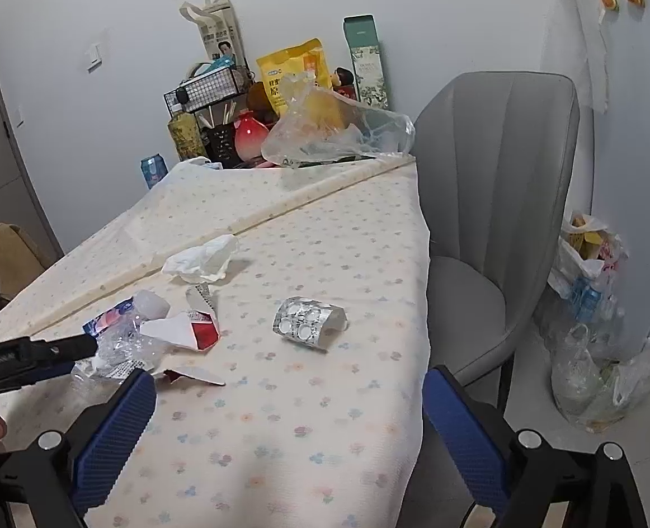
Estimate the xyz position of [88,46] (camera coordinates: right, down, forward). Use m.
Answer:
(-0.966, -0.942, 0.975)

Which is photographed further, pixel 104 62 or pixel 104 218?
pixel 104 218

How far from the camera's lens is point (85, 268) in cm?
49.2

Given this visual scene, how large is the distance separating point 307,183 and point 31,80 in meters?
1.700

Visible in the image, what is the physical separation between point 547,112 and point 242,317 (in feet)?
1.961

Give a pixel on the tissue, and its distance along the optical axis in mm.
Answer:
(203, 259), 342 mm

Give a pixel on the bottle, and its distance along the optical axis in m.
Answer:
(113, 358), 0.247 m

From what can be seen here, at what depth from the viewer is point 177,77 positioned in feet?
3.387

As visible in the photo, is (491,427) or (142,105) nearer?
(491,427)

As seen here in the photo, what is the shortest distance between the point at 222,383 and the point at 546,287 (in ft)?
3.840

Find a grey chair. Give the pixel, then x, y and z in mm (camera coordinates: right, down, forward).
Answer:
(493, 199), at (378, -142, 693)

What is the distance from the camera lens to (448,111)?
74.4 cm

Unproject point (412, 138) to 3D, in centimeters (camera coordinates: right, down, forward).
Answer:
(13.4, -18.6, 48.1)

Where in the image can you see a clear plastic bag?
[337,127]

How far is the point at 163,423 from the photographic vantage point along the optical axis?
19.8cm

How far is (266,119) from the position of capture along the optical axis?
92.7 centimetres

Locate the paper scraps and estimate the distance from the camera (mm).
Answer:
(185, 328), 247 mm

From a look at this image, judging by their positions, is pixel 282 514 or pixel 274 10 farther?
pixel 274 10

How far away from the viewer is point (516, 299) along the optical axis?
584 mm

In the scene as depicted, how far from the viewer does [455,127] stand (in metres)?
0.742

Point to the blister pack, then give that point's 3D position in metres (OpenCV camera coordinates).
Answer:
(307, 322), at (-0.011, 0.040, 0.231)

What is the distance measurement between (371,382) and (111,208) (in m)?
1.608

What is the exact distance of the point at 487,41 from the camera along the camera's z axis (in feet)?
2.660
